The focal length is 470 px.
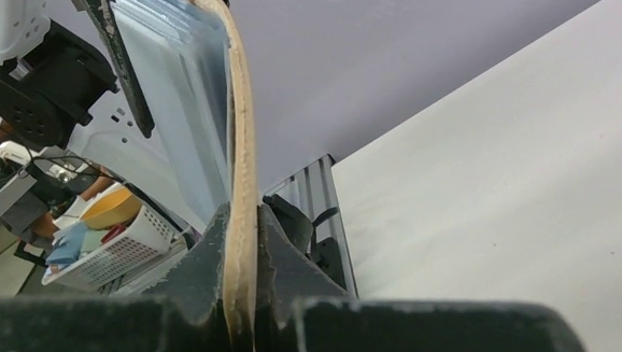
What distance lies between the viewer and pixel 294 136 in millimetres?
787

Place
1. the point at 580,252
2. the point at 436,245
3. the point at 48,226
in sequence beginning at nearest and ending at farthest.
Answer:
the point at 580,252 → the point at 436,245 → the point at 48,226

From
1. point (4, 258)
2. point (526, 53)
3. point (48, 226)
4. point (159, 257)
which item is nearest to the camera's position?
point (526, 53)

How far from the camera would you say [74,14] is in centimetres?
64.5

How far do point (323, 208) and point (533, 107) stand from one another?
0.975 feet

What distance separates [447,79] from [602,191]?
0.34 metres

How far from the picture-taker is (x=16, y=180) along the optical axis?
2.320ft

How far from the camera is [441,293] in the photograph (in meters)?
0.47

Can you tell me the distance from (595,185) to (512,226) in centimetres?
7.9

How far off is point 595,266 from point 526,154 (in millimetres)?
164

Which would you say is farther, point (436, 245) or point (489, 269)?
point (436, 245)

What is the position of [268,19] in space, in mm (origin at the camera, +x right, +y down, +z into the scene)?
(-64, -231, 678)

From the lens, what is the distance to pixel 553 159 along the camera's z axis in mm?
514

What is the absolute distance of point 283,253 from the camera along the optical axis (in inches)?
4.02

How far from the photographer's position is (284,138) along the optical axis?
0.79 m

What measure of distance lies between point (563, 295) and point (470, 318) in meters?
0.43

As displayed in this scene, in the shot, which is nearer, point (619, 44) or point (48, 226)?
point (619, 44)

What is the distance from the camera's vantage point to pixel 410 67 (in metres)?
0.73

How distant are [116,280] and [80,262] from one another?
94 mm

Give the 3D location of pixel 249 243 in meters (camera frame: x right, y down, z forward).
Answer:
(-0.013, 0.014, 0.096)

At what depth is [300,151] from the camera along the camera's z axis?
0.80m

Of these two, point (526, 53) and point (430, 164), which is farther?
point (526, 53)

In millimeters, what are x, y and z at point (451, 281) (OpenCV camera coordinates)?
(134, 102, 477)
